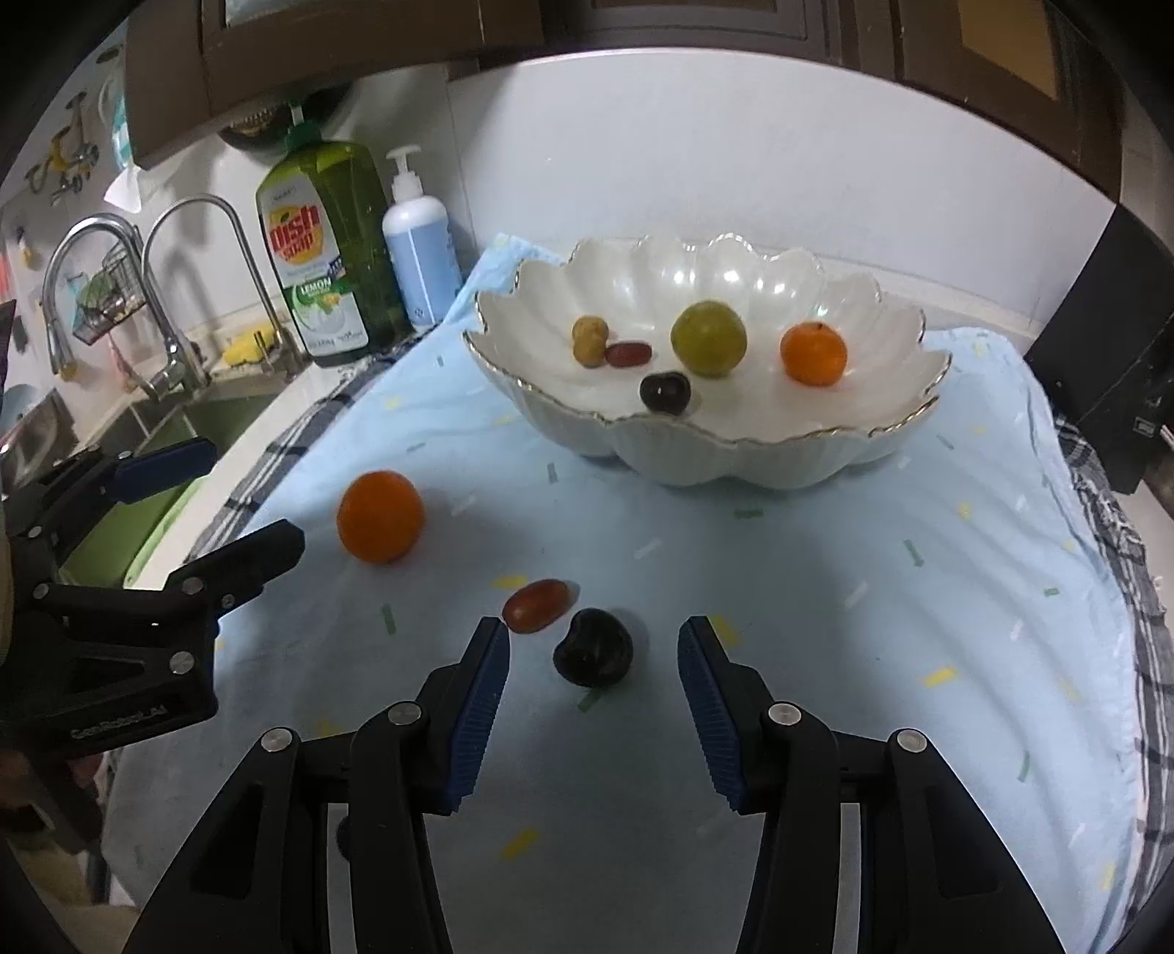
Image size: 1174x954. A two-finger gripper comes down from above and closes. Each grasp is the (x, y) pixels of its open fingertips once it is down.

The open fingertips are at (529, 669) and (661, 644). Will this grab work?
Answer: Yes

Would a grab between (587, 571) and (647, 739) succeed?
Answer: No

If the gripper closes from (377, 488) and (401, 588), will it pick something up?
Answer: Yes

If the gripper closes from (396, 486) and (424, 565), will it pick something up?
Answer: Yes

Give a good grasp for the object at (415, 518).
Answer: [[368, 593], [422, 479]]

